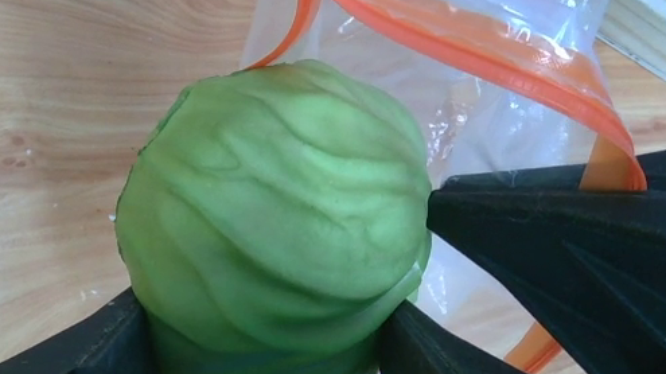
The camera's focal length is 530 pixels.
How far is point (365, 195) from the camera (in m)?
0.111
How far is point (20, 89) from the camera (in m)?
0.252
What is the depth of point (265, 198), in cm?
10.5
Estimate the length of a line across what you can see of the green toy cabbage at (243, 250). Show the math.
Real size ≈ 6.8 cm
Opposite edges: (128, 268), (424, 223)
Apparent size = √((424 - 128)² + (268 - 223)²) = 299 px
